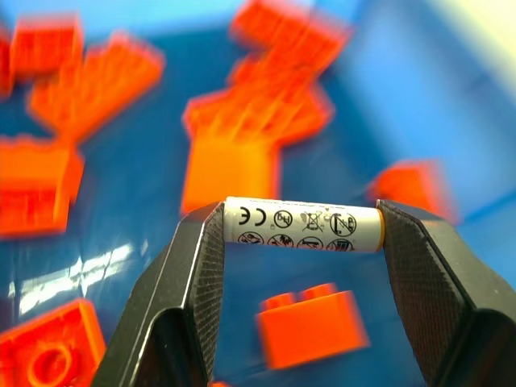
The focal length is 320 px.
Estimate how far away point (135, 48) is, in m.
0.183
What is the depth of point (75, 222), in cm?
14.0
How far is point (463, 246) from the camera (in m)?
0.068
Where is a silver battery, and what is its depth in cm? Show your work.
Location: (301, 226)
Opposite edges: (225, 219), (382, 231)
Span in the image = √((382 - 225)² + (231 - 219)²) = 157 px
True span ≈ 4.8 cm
Depth = focal length · true span / span in the image = 320 · 4.8 / 157 = 9.8 cm
